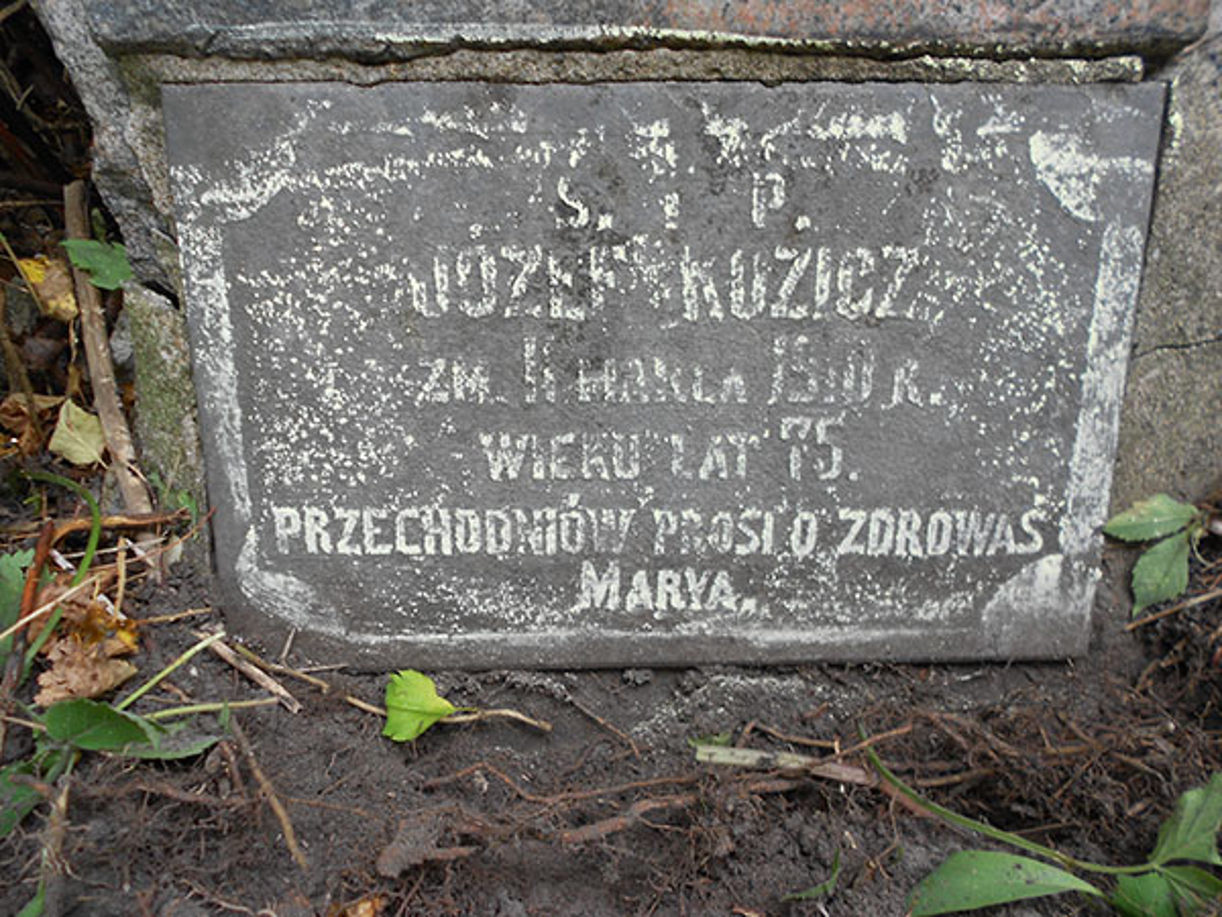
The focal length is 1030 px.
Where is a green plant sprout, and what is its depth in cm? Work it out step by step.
Location: (434, 708)
Edge pixels: (387, 704), (550, 724)
Size in pixels = sqrt((550 - 387)**2 + (724 - 704)**2) = 164 px
Actual size ~ 7.6 cm
Depth = focal length * actual size / size in pixels = 1030 * 7.6 / 164 = 47.7 cm
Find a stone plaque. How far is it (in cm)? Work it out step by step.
Location: (660, 361)
Edge pixels: (196, 361), (1125, 361)
Size in pixels = 1125 - 196 = 929 px
Actual size ~ 42.0 cm
Depth = focal length * actual size / size in pixels = 1030 * 42.0 / 929 = 46.6 cm
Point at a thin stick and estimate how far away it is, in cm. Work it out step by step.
Location: (104, 361)
Edge pixels: (68, 186), (133, 512)
Size in pixels = sqrt((133 - 68)**2 + (512 - 186)**2) = 332 px
Actual size ~ 16.3 cm
Depth = focal length * actual size / size in pixels = 1030 * 16.3 / 332 = 50.6 cm
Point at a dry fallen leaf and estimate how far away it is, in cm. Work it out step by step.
Location: (86, 651)
Edge pixels: (66, 699), (100, 602)
Size in pixels = sqrt((100 - 66)**2 + (699 - 602)**2) = 103 px
Actual size ~ 4.6 cm
Depth = focal length * actual size / size in pixels = 1030 * 4.6 / 103 = 46.0 cm
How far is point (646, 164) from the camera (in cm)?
44.8
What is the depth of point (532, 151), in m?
0.445
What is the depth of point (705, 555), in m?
0.489
